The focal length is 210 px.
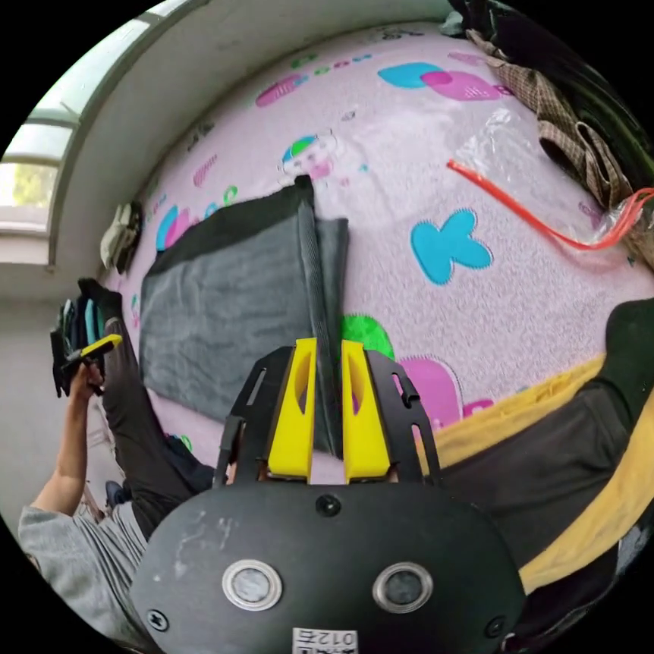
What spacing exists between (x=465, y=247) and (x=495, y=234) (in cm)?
4.7

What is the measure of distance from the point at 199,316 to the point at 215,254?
128 millimetres

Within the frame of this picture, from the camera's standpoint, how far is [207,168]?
435 millimetres

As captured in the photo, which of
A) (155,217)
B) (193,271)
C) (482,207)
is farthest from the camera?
(155,217)

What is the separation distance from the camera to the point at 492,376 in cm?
20.3

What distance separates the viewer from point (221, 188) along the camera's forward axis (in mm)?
396

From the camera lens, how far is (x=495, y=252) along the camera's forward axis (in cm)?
20.3

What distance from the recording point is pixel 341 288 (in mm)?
268

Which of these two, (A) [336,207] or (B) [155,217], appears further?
(B) [155,217]

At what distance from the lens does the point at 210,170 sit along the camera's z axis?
426 millimetres

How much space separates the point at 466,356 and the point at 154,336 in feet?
2.22

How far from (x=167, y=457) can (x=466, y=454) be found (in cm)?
62.4

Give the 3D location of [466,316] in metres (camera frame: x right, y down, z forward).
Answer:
(0.163, -0.014, 0.219)

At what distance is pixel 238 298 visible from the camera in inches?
13.47

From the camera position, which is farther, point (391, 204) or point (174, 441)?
point (174, 441)

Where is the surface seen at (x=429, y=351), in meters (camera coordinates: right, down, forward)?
(0.121, 0.028, 0.235)

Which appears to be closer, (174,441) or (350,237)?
(350,237)

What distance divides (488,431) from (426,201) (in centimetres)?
29.2

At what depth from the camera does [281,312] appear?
306mm

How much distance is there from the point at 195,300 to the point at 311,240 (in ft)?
0.95

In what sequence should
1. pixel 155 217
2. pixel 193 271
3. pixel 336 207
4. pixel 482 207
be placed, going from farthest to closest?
pixel 155 217
pixel 193 271
pixel 336 207
pixel 482 207

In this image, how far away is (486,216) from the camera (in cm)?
20.5

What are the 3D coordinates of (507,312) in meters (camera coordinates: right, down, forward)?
(0.213, -0.020, 0.198)
